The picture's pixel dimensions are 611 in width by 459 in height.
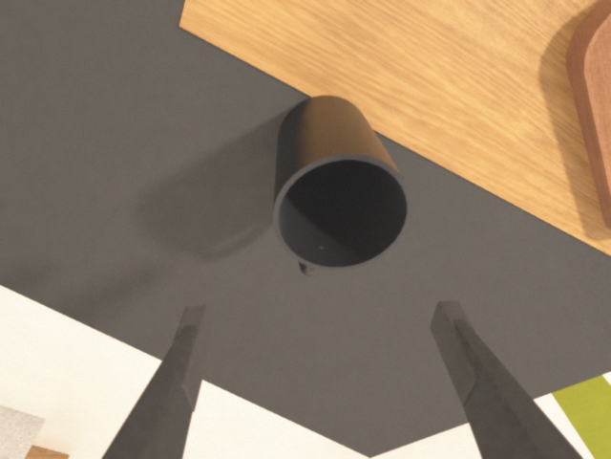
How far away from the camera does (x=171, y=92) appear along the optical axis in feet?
0.789

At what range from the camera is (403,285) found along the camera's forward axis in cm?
37.5

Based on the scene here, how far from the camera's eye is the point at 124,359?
1568 millimetres

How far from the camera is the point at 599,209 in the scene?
321 mm

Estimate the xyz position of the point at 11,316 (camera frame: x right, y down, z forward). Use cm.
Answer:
(-122.6, 36.1, 135.4)

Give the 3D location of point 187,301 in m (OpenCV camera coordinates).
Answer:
(-0.136, 0.083, 0.373)

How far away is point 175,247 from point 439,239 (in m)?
0.271

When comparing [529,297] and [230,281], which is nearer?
[230,281]

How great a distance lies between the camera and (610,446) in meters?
0.792

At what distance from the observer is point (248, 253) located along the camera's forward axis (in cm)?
33.6

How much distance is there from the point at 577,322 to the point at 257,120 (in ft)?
1.594

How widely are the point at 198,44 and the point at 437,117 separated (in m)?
0.187

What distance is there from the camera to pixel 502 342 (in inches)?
17.81

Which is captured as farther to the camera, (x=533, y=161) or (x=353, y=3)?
(x=533, y=161)

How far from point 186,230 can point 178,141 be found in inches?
3.57

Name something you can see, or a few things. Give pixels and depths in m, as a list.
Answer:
- mug (336, 194): 0.269 m

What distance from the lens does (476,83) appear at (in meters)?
0.246

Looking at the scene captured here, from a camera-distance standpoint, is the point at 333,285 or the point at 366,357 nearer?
the point at 333,285
